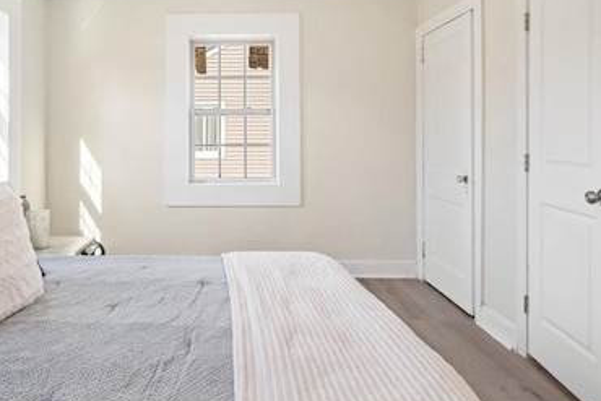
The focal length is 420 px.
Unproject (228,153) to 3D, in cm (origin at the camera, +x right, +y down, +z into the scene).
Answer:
(-64, -42, 357)

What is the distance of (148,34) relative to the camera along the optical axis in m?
3.15

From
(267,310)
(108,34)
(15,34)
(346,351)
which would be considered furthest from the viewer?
(108,34)

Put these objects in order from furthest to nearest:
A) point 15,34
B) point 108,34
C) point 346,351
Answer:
1. point 108,34
2. point 15,34
3. point 346,351

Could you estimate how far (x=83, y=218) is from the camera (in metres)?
3.26

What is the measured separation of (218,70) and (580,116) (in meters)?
2.46

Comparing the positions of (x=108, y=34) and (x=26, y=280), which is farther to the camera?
(x=108, y=34)

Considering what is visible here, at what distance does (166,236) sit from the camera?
11.1 feet

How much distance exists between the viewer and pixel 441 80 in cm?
323

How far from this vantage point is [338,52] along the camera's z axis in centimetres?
344

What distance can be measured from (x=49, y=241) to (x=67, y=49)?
1.56 meters

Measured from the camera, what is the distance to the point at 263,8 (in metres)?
3.28

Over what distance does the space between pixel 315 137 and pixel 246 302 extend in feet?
7.45

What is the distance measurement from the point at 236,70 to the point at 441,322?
2379 mm

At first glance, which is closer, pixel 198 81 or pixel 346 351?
pixel 346 351

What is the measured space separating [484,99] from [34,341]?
2.69 m

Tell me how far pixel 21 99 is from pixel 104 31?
887 millimetres

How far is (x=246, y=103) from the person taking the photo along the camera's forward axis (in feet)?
11.6

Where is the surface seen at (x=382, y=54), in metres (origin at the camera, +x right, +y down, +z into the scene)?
(0.65, -1.22, 3.50)

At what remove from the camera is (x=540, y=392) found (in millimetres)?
2269

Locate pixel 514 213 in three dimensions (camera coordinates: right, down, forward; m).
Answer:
(1.13, 0.04, 2.60)

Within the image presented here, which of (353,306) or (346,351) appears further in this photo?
(353,306)

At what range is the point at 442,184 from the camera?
131 inches
